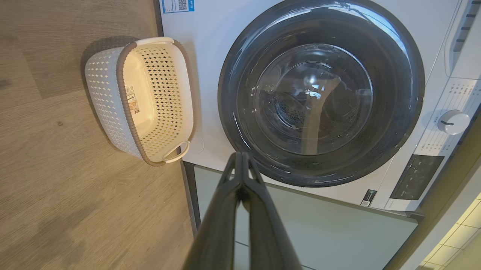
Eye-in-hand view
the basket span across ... 25 cm.
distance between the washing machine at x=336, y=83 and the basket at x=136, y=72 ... 57 cm.
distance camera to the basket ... 55 cm.
